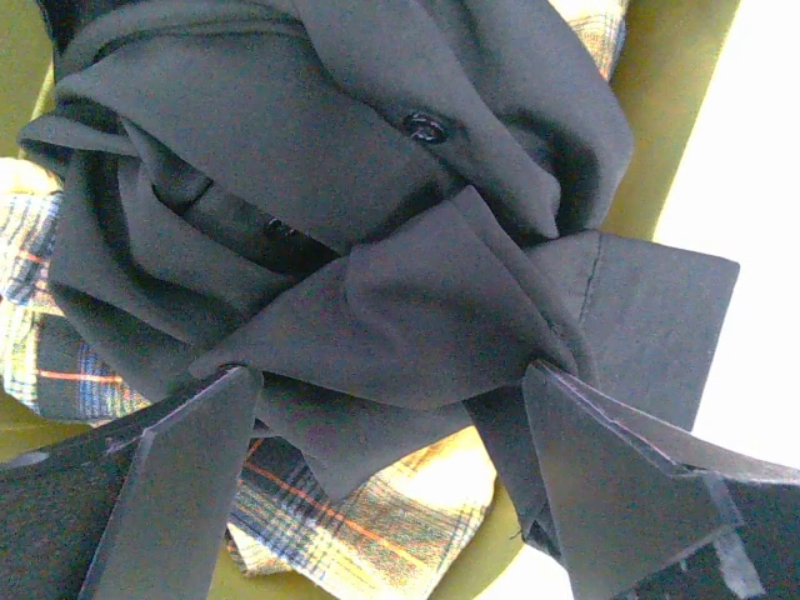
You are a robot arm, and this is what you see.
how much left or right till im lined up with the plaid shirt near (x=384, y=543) Left 0.003 m.
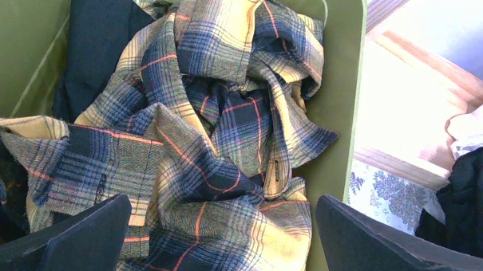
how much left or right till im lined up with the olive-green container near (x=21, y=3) Left 0.142 m.
